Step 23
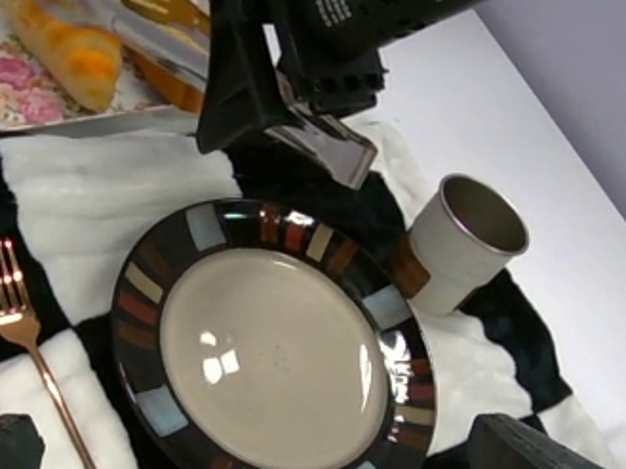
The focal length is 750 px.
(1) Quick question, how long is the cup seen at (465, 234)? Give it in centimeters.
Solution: 10.2 cm
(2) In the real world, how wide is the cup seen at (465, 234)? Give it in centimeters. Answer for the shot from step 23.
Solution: 6.9 cm
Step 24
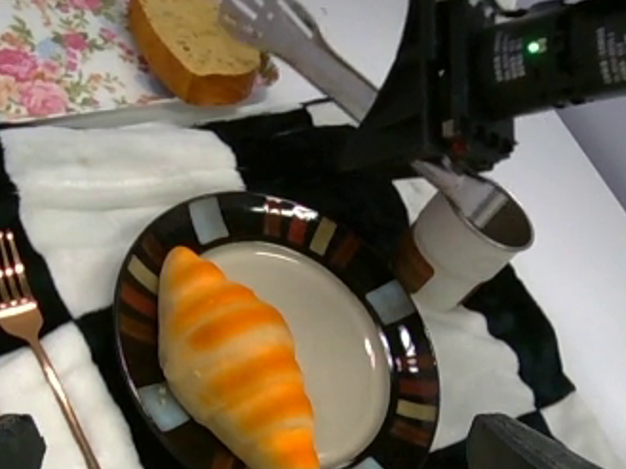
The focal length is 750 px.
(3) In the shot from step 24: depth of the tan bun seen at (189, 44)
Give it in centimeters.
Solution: 53.8 cm
